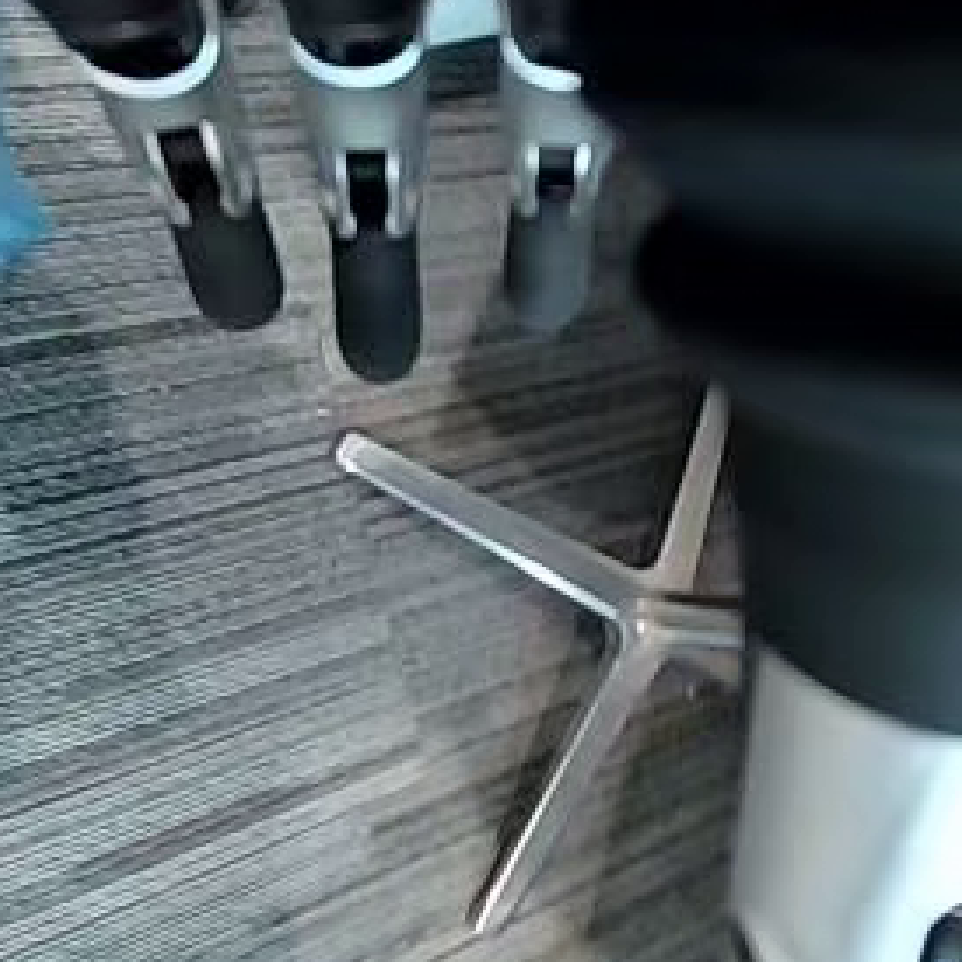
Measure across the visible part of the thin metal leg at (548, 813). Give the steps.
True size ≈ 22.9 cm
Endpoints: (480, 933), (646, 642)
Size in the image = √((646 - 480)² + (933 - 642)²) = 335 px
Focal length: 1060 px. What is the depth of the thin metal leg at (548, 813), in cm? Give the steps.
Distance = focal length · true size / size in the image = 1060 · 22.9 / 335 = 72.5 cm
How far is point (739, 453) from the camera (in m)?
0.066
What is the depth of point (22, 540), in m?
0.578
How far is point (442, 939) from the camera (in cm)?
71.6
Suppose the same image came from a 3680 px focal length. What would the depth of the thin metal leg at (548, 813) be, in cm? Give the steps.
Distance = focal length · true size / size in the image = 3680 · 22.9 / 335 = 251.6 cm
